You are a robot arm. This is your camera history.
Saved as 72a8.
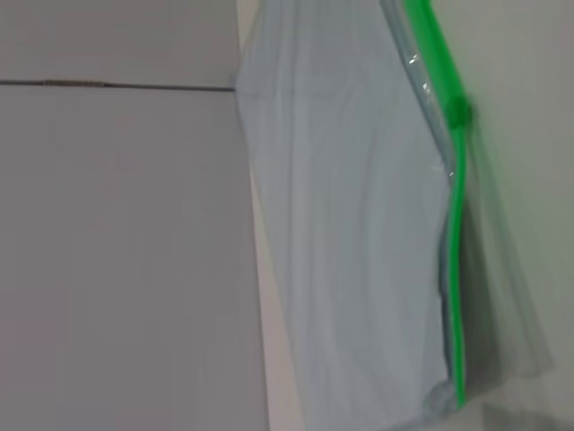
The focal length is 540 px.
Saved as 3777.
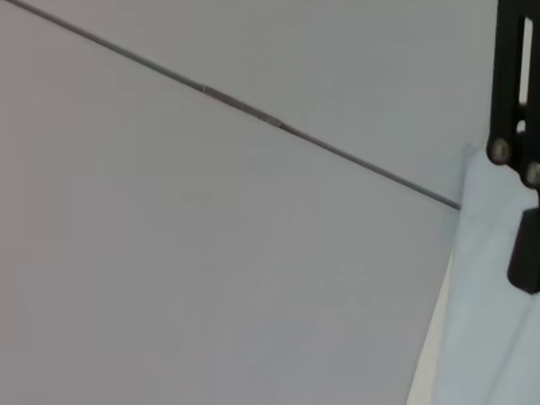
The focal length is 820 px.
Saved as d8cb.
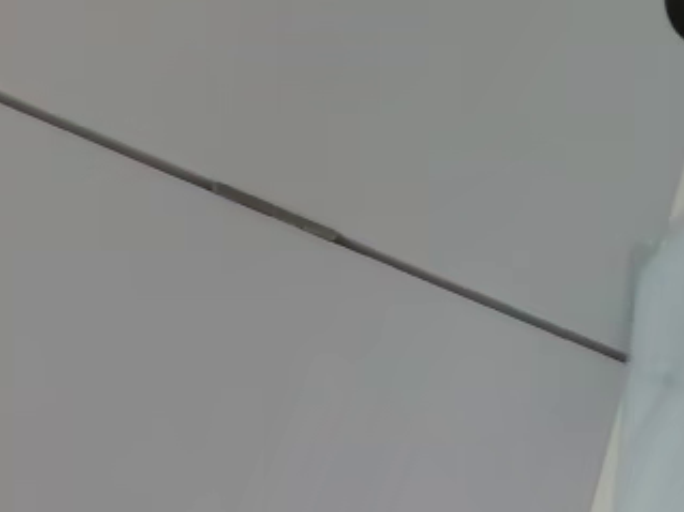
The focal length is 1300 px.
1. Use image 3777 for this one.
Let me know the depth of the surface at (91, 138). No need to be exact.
~401 mm.
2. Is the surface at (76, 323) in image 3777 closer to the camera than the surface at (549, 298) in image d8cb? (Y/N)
Y.
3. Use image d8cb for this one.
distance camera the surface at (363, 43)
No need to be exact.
~448 mm.
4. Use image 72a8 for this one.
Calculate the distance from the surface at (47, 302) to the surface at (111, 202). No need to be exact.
~85 mm.
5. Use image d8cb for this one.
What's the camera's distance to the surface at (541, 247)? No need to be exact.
~444 mm.
